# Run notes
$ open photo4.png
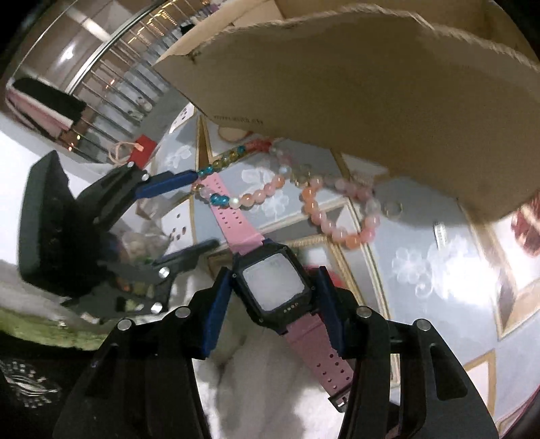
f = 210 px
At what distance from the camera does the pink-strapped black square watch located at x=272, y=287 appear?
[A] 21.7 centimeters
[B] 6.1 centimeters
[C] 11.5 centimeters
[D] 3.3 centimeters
[C] 11.5 centimeters
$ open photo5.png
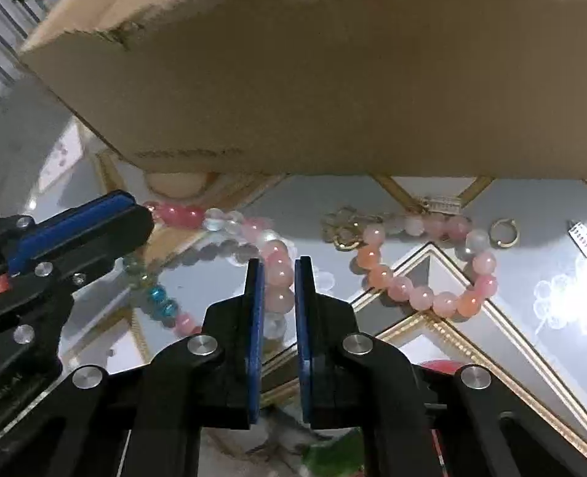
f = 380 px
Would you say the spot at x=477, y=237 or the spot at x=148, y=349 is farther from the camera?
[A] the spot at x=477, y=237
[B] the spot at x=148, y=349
[B] the spot at x=148, y=349
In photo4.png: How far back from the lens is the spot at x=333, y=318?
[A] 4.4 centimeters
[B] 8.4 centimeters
[B] 8.4 centimeters
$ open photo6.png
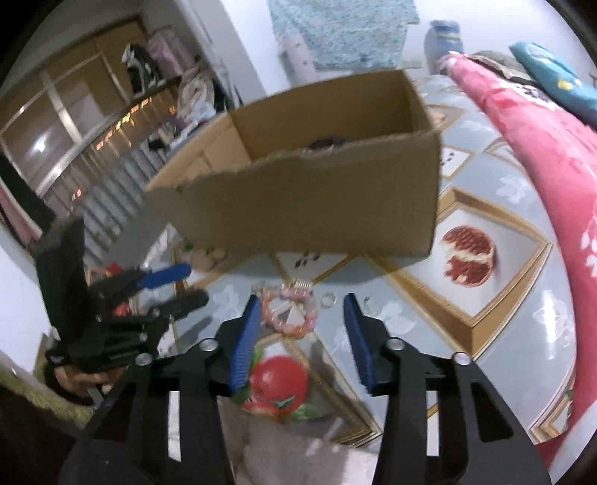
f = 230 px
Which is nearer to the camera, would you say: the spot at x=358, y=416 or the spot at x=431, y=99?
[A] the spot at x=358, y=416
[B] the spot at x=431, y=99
[A] the spot at x=358, y=416
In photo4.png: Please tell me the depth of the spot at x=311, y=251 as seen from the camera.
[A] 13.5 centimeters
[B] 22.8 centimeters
[A] 13.5 centimeters
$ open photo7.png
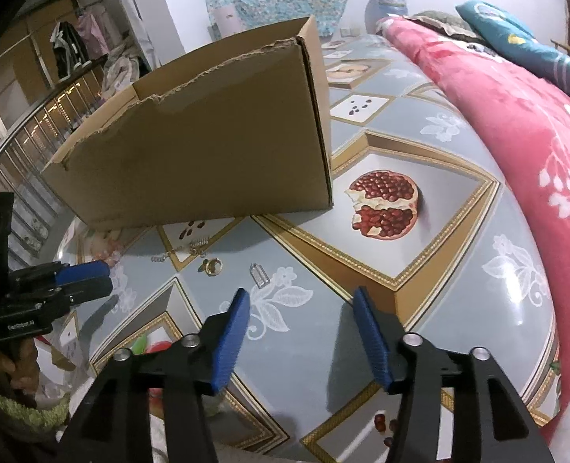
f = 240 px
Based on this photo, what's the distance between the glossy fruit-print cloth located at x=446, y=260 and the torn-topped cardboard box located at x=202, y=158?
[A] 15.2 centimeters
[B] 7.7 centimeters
[A] 15.2 centimeters
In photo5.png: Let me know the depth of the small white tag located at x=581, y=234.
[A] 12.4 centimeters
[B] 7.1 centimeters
[A] 12.4 centimeters
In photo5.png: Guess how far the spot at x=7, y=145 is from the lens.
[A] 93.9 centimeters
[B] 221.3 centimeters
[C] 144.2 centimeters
[C] 144.2 centimeters
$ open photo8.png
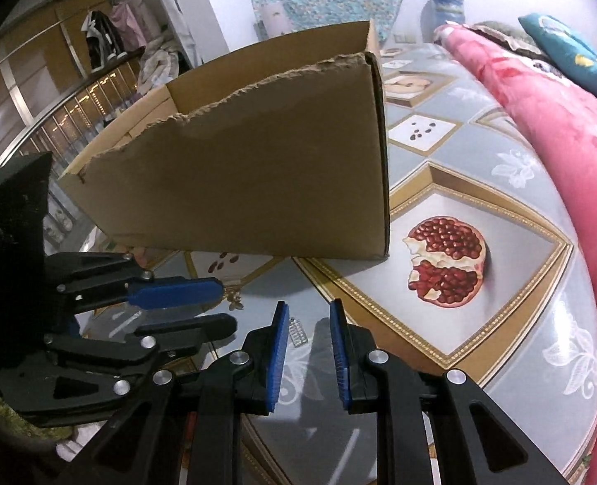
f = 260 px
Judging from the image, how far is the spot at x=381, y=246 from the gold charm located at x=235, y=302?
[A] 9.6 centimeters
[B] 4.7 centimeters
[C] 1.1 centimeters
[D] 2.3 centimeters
[A] 9.6 centimeters
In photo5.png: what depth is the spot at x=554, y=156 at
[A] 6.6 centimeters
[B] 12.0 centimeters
[B] 12.0 centimeters
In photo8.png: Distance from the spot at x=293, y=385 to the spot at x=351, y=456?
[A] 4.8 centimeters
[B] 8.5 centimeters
[A] 4.8 centimeters
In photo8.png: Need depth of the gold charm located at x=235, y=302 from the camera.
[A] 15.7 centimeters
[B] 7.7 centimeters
[A] 15.7 centimeters
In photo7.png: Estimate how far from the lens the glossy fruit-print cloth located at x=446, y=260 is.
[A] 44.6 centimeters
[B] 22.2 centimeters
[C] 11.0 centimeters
[C] 11.0 centimeters
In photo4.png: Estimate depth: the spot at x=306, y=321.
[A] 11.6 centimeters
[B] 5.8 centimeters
[A] 11.6 centimeters
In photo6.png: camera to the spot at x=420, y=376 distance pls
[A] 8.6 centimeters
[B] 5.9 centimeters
[B] 5.9 centimeters
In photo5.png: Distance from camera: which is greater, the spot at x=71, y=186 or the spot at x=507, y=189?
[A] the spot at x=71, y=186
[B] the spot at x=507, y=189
[A] the spot at x=71, y=186
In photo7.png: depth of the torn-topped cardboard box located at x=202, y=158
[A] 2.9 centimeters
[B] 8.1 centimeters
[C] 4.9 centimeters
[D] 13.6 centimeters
[D] 13.6 centimeters
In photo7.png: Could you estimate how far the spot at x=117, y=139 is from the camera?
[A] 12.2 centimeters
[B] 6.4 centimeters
[A] 12.2 centimeters
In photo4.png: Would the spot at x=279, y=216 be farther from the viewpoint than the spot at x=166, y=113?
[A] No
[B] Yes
[A] No
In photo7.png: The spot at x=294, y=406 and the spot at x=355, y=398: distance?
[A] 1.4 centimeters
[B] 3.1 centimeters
[B] 3.1 centimeters
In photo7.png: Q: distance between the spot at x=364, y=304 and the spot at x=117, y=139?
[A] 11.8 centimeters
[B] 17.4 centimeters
[B] 17.4 centimeters
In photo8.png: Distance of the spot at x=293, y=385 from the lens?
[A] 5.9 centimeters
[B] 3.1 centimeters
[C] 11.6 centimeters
[C] 11.6 centimeters
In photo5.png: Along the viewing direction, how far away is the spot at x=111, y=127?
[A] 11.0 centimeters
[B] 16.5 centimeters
[B] 16.5 centimeters
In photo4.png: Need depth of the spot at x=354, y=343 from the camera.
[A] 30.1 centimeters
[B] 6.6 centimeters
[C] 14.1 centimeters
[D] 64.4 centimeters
[B] 6.6 centimeters
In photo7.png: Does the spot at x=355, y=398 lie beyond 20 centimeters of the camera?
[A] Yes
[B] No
[B] No
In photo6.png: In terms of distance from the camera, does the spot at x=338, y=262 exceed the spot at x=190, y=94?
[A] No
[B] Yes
[A] No
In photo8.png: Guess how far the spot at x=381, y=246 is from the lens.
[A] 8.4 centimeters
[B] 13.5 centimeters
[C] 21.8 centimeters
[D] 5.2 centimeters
[B] 13.5 centimeters
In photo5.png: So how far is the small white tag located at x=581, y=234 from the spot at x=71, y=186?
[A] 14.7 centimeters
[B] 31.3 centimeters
[B] 31.3 centimeters
